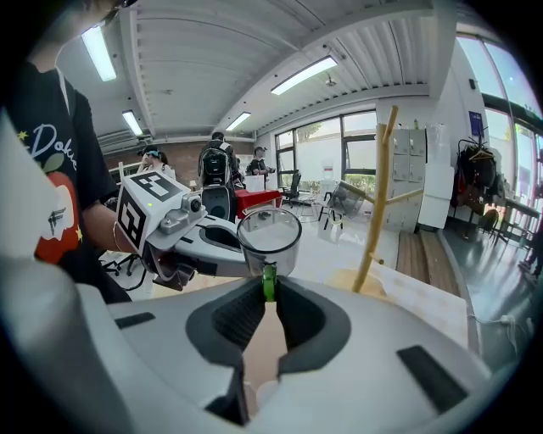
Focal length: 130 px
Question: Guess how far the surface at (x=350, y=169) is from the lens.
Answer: 295.5 centimeters

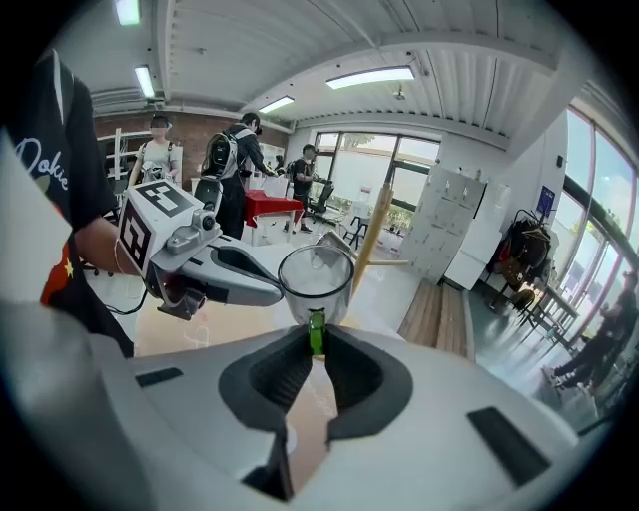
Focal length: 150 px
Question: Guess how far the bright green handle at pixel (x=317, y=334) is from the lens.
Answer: 9.2 centimeters

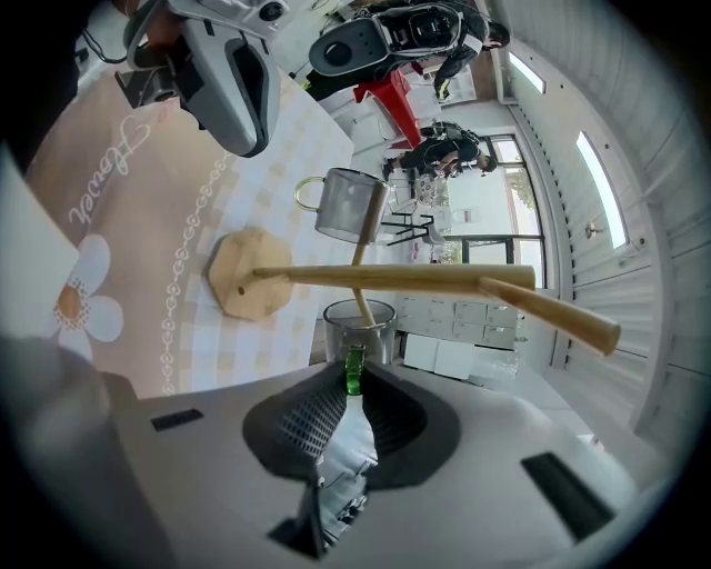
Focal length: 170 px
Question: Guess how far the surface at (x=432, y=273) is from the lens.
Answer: 9.8 centimeters

